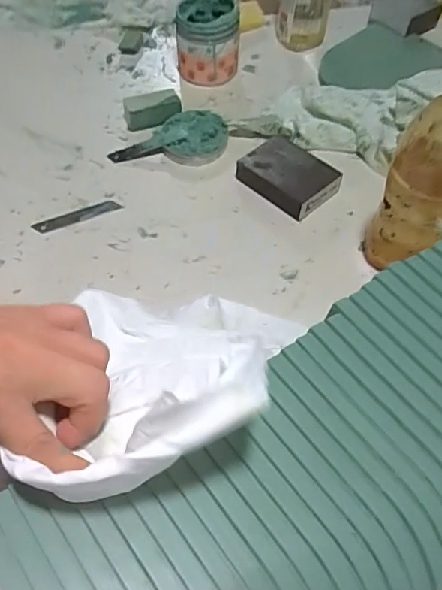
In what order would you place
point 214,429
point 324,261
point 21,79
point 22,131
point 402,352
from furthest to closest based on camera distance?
point 21,79
point 22,131
point 324,261
point 402,352
point 214,429

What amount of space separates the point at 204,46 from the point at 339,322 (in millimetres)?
512

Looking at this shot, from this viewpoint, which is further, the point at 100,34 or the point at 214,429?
the point at 100,34

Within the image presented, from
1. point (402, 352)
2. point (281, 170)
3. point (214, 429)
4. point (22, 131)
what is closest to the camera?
point (214, 429)

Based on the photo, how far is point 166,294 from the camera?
0.513 m

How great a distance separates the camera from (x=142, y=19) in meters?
0.816

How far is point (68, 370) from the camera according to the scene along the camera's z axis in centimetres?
23.6

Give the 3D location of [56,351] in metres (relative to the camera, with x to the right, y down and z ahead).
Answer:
(-0.085, 0.030, 0.243)

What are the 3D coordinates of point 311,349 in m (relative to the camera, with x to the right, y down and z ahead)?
(0.057, 0.037, 0.301)

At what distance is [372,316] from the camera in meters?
0.317

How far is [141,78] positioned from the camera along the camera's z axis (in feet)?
2.437

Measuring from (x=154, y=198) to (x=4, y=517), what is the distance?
43.0 cm

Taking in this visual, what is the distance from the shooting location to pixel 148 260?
541 mm

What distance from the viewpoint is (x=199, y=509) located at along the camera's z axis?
0.241m

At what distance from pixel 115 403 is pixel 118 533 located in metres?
0.071

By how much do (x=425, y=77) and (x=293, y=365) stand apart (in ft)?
1.489

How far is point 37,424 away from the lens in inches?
9.06

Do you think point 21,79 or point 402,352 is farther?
point 21,79

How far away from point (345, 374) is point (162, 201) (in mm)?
366

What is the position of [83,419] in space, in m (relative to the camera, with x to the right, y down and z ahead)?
(-0.073, 0.066, 0.242)

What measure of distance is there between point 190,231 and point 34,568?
407 mm

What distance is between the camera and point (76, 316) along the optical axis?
271 millimetres

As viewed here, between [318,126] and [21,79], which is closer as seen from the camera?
[318,126]
